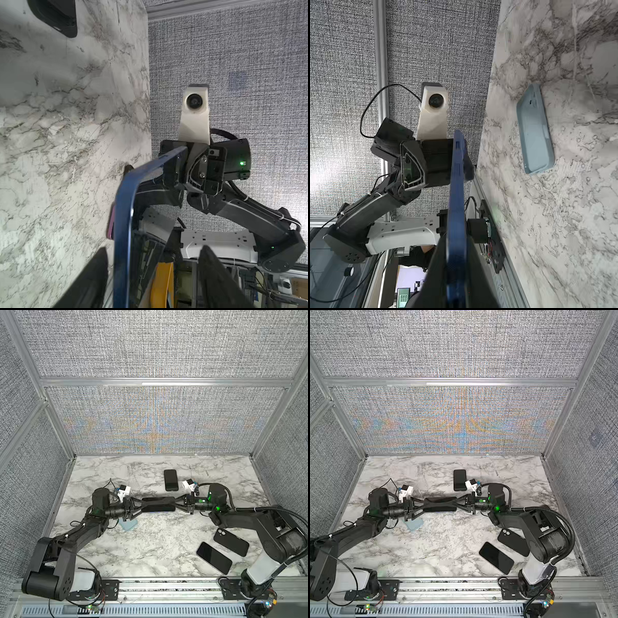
Gripper needs to face the blue phone at [122, 226]. What's the shift across and up/down? Reply in plain English.
The offset is 11 mm left and 36 mm up.
